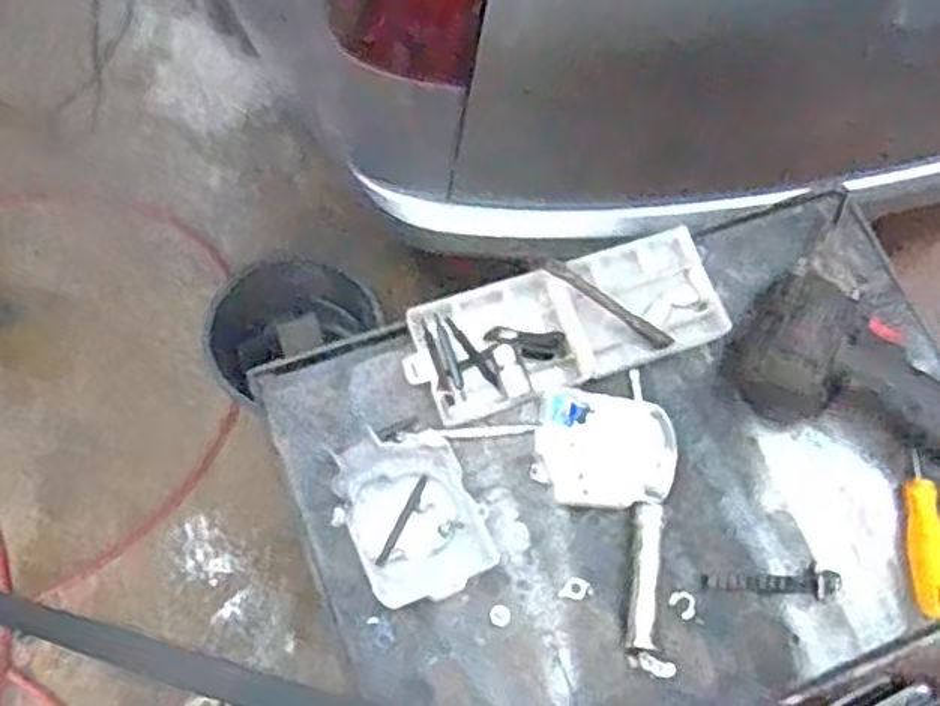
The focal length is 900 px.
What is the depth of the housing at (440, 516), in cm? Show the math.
Endpoints: (367, 428), (454, 595)
Actual size ≈ 12.1 cm
Size in the image = √((454 − 367)² + (595 − 428)²) = 188 px
Depth = focal length × actual size / size in the image = 900 × 12.1 / 188 = 57.9 cm
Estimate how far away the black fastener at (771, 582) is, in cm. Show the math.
Endpoints: (701, 575), (840, 589)
Actual size ≈ 9.1 cm
Size in the image = √((840 − 701)² + (589 − 575)²) = 140 px
Depth = focal length × actual size / size in the image = 900 × 9.1 / 140 = 58.5 cm
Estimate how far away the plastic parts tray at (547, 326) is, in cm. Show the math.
Endpoints: (406, 380), (711, 280)
Actual size ≈ 22.6 cm
Size in the image = √((711 − 406)² + (380 − 280)²) = 321 px
Depth = focal length × actual size / size in the image = 900 × 22.6 / 321 = 63.4 cm
